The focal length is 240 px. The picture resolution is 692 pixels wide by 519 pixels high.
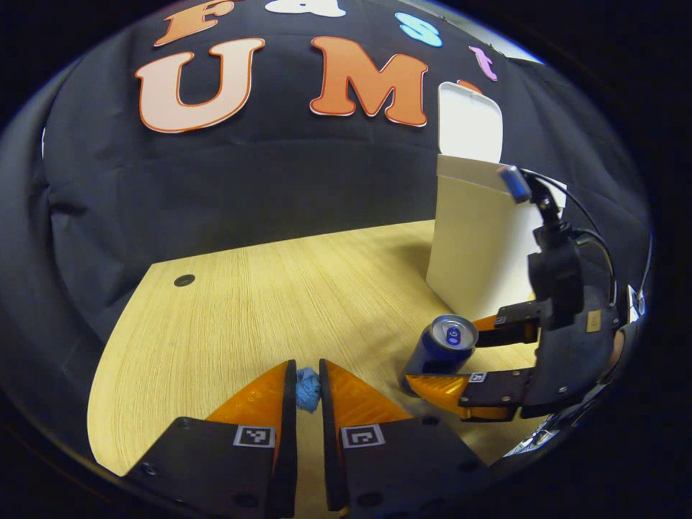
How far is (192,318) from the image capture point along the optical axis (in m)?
0.33

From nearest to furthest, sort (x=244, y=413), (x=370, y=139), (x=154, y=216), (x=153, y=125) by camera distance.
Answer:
(x=244, y=413), (x=153, y=125), (x=154, y=216), (x=370, y=139)

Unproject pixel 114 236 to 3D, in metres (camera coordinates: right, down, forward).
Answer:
(-0.532, -0.068, 0.331)

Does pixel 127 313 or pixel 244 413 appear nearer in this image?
pixel 244 413

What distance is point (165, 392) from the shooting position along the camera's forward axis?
18.6 centimetres

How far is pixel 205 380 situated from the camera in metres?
0.22

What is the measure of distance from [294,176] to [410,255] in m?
0.36

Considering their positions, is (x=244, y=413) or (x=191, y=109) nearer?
(x=244, y=413)

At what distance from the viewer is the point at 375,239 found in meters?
0.65

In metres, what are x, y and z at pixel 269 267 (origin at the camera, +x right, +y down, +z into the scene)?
(-0.170, 0.019, 0.498)

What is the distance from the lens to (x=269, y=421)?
67mm

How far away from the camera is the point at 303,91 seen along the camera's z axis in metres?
0.39

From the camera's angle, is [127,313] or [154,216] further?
[154,216]

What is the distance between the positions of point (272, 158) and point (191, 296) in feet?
1.29

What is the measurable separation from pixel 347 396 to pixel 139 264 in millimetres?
632

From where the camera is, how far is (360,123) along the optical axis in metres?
0.50

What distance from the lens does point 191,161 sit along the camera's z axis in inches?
14.86

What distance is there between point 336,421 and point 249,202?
547mm

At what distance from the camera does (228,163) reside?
1.395ft

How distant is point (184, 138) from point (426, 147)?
0.66 metres

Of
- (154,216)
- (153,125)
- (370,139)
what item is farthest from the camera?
(370,139)

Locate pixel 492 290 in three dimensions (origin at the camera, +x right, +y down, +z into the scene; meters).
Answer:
(0.223, 0.050, 0.294)

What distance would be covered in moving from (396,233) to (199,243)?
564 mm
